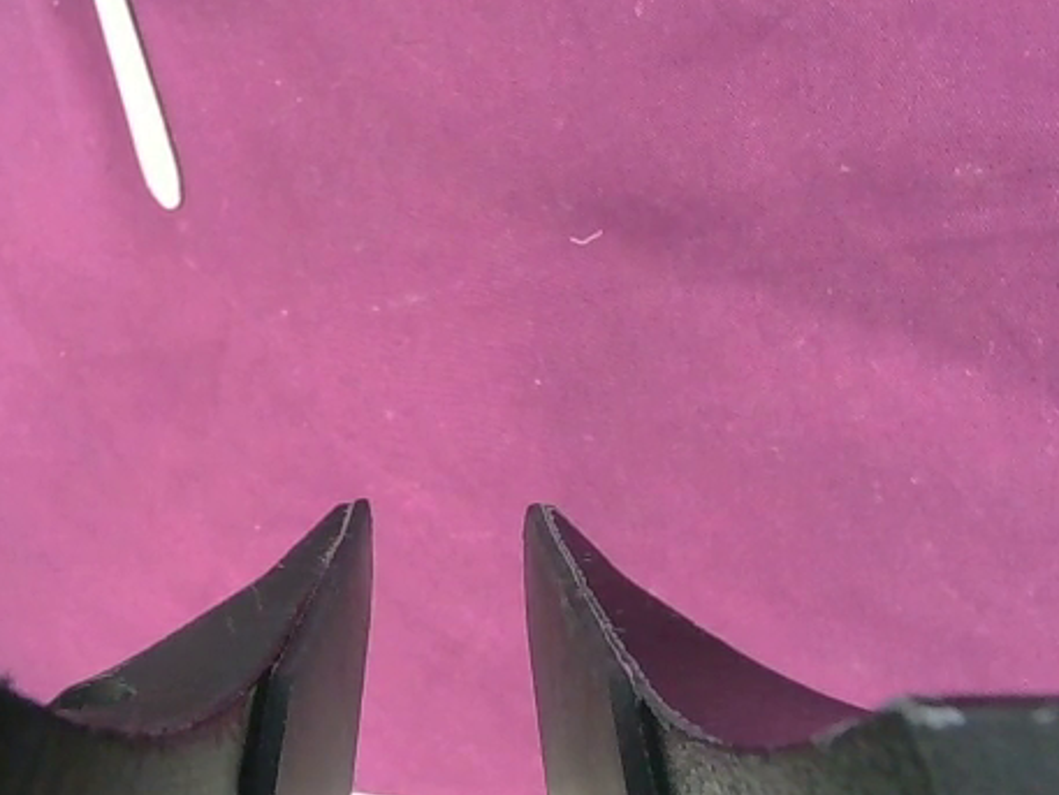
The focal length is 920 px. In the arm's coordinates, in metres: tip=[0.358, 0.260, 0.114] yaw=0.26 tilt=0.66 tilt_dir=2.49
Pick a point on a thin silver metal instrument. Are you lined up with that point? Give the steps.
Thin silver metal instrument: at (114, 8)
Where the gripper would land if it went straight down: (617, 357)
Error right in the image ≈ -0.150 m
Error up in the image ≈ 0.085 m
Image right, in the arm's axes = (cos(yaw), sin(yaw)) = (cos(0.26), sin(0.26)) = (0.966, 0.257)
Image up, in the arm's axes = (-sin(yaw), cos(yaw)) = (-0.257, 0.966)
Move = error right × image right + error up × image up = -0.150 × (0.966, 0.257) + 0.085 × (-0.257, 0.966) = (-0.167, 0.044) m
Goal = tip + move = (0.358, 0.260) + (-0.167, 0.044) = (0.191, 0.304) m
Distance to move = √((-0.167)² + 0.044²) = 0.173 m
Lined up (within 0.02 m)? 0.173 ≥ 0.02, so no
